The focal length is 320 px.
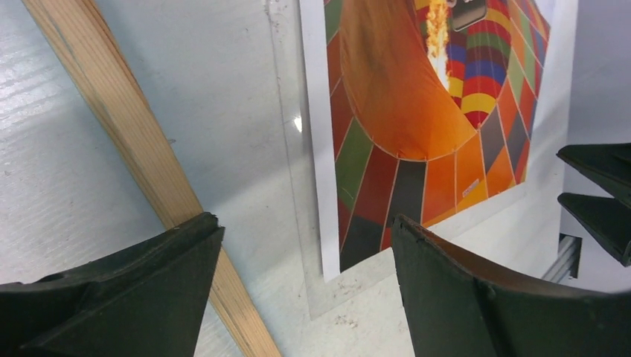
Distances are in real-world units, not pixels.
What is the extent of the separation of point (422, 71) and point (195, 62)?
159 mm

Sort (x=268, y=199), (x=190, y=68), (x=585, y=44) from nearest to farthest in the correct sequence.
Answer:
(x=190, y=68)
(x=268, y=199)
(x=585, y=44)

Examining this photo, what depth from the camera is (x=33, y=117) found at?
0.12 m

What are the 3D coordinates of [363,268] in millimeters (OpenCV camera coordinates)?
(40, 69, 257)

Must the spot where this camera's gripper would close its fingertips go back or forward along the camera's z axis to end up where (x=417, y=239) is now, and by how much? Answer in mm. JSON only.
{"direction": "back", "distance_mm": 40}

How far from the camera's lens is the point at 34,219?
0.437 ft

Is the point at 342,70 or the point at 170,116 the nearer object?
the point at 170,116

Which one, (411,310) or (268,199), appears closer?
(411,310)

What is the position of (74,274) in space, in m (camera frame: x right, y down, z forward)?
(-0.059, 0.023, 0.078)

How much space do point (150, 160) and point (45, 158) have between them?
3.9 cm

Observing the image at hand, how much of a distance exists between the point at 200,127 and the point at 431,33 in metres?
0.17

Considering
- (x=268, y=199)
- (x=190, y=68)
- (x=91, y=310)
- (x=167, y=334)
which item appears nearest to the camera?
(x=91, y=310)

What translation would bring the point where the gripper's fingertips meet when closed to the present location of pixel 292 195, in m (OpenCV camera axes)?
(-0.008, -0.009, 0.051)

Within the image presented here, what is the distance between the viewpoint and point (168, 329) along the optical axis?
0.325 ft

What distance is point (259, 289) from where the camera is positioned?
0.21 meters

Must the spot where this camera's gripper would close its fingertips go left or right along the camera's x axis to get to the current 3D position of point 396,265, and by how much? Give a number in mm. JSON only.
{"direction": "right", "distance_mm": 41}

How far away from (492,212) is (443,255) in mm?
302

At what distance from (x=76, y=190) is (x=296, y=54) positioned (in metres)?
0.12

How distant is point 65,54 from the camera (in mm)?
118

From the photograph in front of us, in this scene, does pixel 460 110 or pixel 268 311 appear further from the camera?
pixel 460 110

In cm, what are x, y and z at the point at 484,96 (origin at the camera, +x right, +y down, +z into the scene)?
(15.0, -7.6, 28.2)

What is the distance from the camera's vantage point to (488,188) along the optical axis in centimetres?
33.0

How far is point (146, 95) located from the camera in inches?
5.64

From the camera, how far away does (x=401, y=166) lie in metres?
0.25

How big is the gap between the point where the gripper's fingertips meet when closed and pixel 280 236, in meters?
0.06

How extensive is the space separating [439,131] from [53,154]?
0.25 m

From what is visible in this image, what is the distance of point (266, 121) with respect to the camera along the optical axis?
178mm
